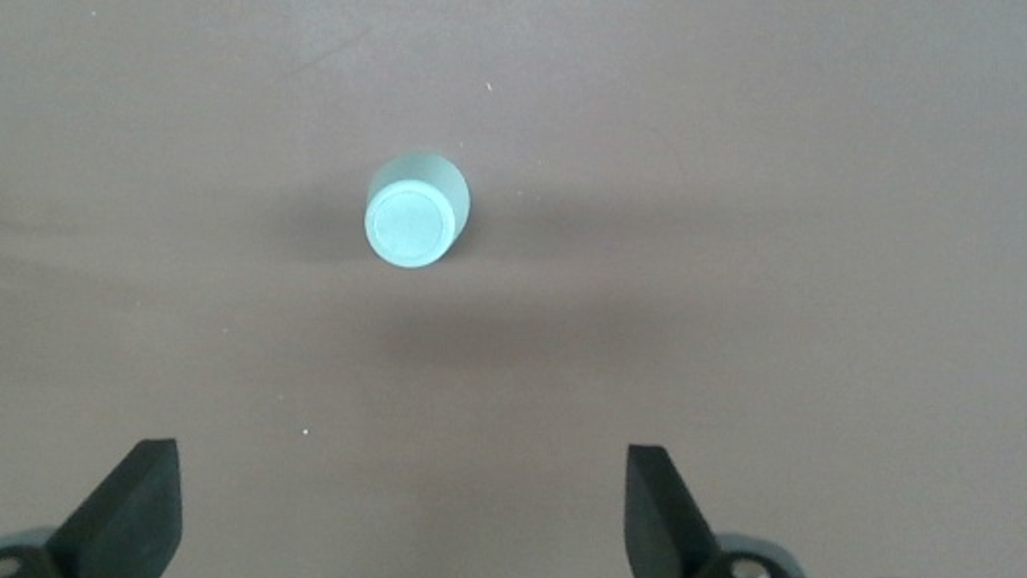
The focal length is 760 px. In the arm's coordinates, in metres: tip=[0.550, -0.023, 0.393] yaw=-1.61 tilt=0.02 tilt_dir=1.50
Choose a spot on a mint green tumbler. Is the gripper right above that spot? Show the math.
Mint green tumbler: at (420, 192)
Going straight down, the gripper lands at: (449, 224)
Error right in the image ≈ -0.018 m
Error up in the image ≈ 0.020 m
Image right, in the arm's axes = (cos(yaw), sin(yaw)) = (cos(-1.61), sin(-1.61)) = (-0.039, -0.999)
Image up, in the arm's axes = (-sin(yaw), cos(yaw)) = (0.999, -0.039)
Move = error right * image right + error up * image up = -0.018 * (-0.039, -0.999) + 0.020 * (0.999, -0.039) = (0.021, 0.017) m
Target = tip + move = (0.550, -0.023) + (0.021, 0.017) = (0.571, -0.006) m
Length of the move = sqrt(0.021^2 + 0.017^2) = 0.027 m
Lined up (within 0.02 m)? 0.027 >= 0.02, so no
